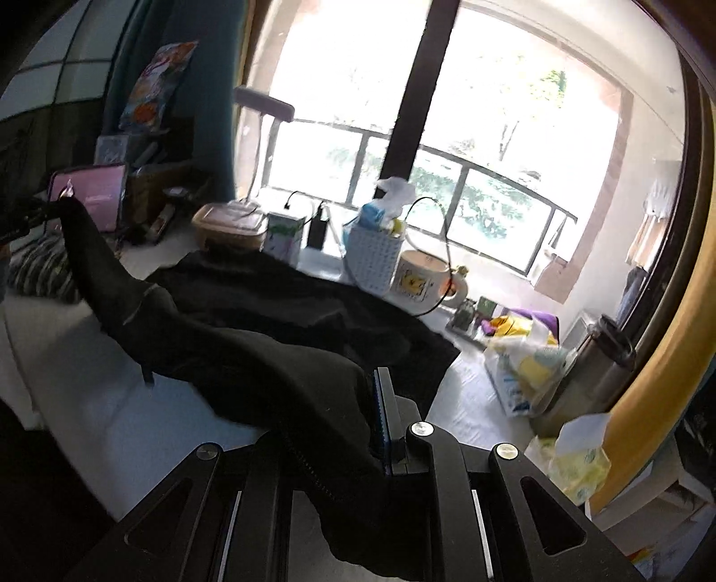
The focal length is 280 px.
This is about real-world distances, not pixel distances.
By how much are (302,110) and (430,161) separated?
41.77 inches

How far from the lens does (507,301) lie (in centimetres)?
191.7

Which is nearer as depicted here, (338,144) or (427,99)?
(427,99)

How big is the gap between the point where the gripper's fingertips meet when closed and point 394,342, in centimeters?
21.1

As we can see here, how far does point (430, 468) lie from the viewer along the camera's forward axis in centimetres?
6.4

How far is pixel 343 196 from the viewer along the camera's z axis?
78.71 inches

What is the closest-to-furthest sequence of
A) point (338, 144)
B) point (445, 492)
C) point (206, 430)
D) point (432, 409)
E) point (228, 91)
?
point (445, 492) → point (206, 430) → point (432, 409) → point (228, 91) → point (338, 144)

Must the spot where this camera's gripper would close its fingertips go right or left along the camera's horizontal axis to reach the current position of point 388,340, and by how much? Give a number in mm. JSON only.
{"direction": "right", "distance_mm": 39}

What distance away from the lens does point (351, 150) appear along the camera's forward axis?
180.8 centimetres

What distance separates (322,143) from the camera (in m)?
1.824

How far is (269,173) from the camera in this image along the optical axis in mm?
2048

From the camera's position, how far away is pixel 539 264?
1.769 m

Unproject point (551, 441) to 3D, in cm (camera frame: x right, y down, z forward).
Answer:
(22.4, 15.5, 22.8)

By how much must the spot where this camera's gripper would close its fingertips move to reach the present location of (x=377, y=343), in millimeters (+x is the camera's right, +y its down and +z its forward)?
(24, 8, 200)

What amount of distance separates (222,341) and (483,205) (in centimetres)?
209.3

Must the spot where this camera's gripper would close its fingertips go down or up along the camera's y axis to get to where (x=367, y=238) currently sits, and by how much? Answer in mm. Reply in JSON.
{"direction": "up", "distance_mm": 151}

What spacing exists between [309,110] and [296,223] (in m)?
1.848

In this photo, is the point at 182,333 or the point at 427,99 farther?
the point at 427,99

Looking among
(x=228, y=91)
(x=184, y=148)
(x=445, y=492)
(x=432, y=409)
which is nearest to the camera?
(x=445, y=492)

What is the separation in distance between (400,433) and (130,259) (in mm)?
567

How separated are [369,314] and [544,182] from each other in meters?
2.045

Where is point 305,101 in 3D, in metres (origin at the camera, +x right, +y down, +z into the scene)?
(-0.385, -1.570, 1.665)

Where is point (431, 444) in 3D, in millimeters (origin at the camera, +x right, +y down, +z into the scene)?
(22, 40, 71)

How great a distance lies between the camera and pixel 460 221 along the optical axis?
6.195ft

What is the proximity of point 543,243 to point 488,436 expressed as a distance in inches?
82.33

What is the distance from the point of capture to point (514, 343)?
30.9 centimetres

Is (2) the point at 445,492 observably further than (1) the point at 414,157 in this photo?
No
